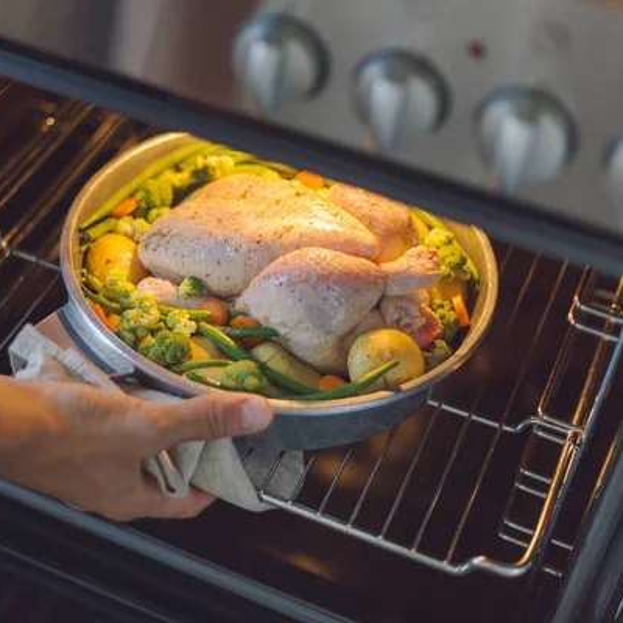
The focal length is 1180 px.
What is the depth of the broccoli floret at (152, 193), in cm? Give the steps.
Endpoints: (157, 176), (157, 213)
Physical size ≈ 3.7 cm
Apparent size = 213 - 176 = 37 px
Depth = focal length · physical size / apparent size = 1180 · 3.7 / 37 = 118.0 cm
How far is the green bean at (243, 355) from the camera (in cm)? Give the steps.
Endpoints: (199, 324), (307, 394)
Physical size ≈ 11.2 cm
Apparent size = √((307 - 199)² + (394 - 324)²) = 129 px
Depth = focal length · physical size / apparent size = 1180 · 11.2 / 129 = 102.4 cm
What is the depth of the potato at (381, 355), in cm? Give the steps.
Endpoints: (346, 361), (426, 362)
Physical size ≈ 6.8 cm
Apparent size = √((426 - 346)² + (362 - 361)²) = 80 px
Depth = focal length · physical size / apparent size = 1180 · 6.8 / 80 = 100.3 cm
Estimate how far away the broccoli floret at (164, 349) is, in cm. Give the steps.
Endpoints: (138, 349), (190, 349)
Physical size ≈ 4.6 cm
Apparent size = 190 - 138 = 52 px
Depth = focal length · physical size / apparent size = 1180 · 4.6 / 52 = 104.4 cm
